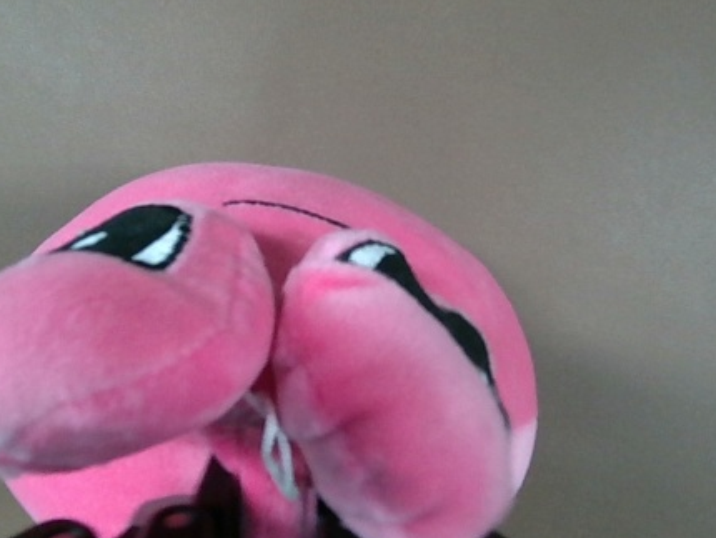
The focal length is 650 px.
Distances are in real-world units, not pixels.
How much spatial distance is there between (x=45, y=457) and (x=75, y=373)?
1.3 centimetres

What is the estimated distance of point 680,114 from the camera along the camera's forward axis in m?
0.276

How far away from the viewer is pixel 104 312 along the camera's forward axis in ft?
0.327

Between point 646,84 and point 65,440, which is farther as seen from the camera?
point 646,84

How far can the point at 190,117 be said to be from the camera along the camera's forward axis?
269 millimetres

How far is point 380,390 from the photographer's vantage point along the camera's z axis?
110 millimetres

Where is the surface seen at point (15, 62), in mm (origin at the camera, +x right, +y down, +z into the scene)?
(-147, -88, 265)

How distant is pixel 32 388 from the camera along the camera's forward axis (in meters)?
0.091

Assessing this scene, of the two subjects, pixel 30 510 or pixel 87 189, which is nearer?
pixel 30 510

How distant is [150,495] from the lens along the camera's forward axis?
0.149 metres

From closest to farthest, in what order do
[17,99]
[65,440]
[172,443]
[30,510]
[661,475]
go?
[65,440], [172,443], [30,510], [17,99], [661,475]

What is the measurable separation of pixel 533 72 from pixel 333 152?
9.1 centimetres

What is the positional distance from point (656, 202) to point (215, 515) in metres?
0.231

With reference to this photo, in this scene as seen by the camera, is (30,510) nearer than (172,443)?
No

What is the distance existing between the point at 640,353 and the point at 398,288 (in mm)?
203

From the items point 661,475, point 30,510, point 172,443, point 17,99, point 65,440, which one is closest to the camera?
point 65,440

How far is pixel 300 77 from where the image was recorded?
0.270m

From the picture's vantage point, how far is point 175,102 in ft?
0.881

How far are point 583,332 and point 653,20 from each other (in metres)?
0.136

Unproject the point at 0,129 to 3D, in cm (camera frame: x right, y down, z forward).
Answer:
(-15.4, -6.0, 26.7)

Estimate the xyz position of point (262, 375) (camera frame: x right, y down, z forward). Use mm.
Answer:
(-18, 19, 118)

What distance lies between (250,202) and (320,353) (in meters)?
0.114

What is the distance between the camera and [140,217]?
0.406ft
